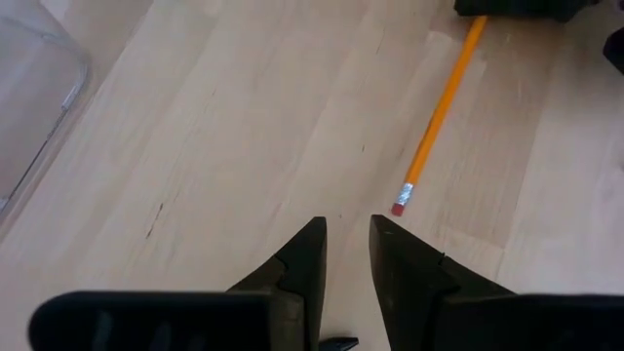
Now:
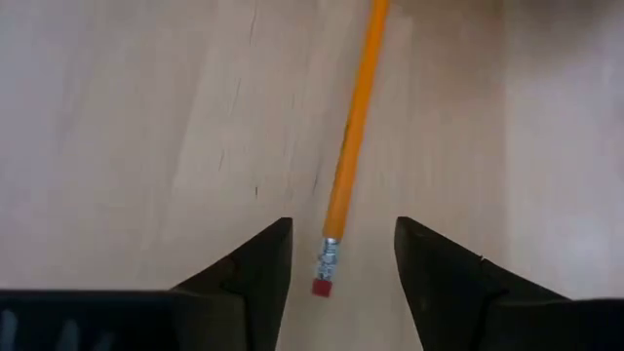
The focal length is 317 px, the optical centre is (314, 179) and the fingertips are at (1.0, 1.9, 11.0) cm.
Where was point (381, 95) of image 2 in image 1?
[454, 108]
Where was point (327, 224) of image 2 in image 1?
[407, 176]
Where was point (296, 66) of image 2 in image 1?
[403, 76]
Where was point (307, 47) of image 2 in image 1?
[412, 66]
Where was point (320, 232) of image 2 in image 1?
[402, 179]
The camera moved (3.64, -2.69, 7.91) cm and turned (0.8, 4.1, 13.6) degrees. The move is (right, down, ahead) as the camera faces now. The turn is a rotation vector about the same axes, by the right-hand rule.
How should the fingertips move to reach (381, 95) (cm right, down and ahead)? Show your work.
Same point in image 1: (454, 108)
Lens distortion: small
Corrected for the turn = (454, 108) rotated by (-0.8, -4.1, -13.6) degrees = (408, 87)
Shift in x = 408 - 381 = 27 px
Pixels from centre = 408 - 314 = 94 px
Depth = (focal length * move right - pixels from centre * move ahead) / shift = (317 * 3.64 - 94 * 7.91) / 27 = (1153.88 - 743.54) / 27 = 410.34 / 27 = 15.2 cm
Right of the camera = (x - centre x) * depth / focal length = (381 - 314) * 15.2 / 317 = 3.2 cm
Down from the camera = (y - centre y) * depth / focal length = (95 - 179) * 15.2 / 317 = -4.0 cm
Offset = (right, down, depth) - fingertips = (3.2, -4.0, 15.2) - (1.0, 1.9, 11.0) = (2.2, -5.9, 4.2) cm
If I closed now, would that point be between the fingertips? no
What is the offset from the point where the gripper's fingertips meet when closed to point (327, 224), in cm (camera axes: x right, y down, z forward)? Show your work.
Same point in image 1: (407, 176)
Lens distortion: small
Corrected for the turn = (407, 176) rotated by (-0.8, -4.1, -13.6) degrees = (380, 162)
Shift in y = 162 - 224 = -62 px
Pixels from centre = 162 - 179 = -17 px
Depth = (focal length * move down - pixels from centre * move ahead) / shift = (317 * (-2.69) - (-17) * 7.91) / (-62) = (-852.73 - (-134.47)) / (-62) = -718.26 / (-62) = 11.6 cm
Right of the camera = (x - centre x) * depth / focal length = (327 - 314) * 11.6 / 317 = 0.5 cm
Down from the camera = (y - centre y) * depth / focal length = (224 - 179) * 11.6 / 317 = 1.6 cm
Offset = (right, down, depth) - fingertips = (0.5, 1.6, 11.6) - (1.0, 1.9, 11.0) = (-0.5, -0.3, 0.6) cm
If I closed now, would that point be between the fingertips? maybe
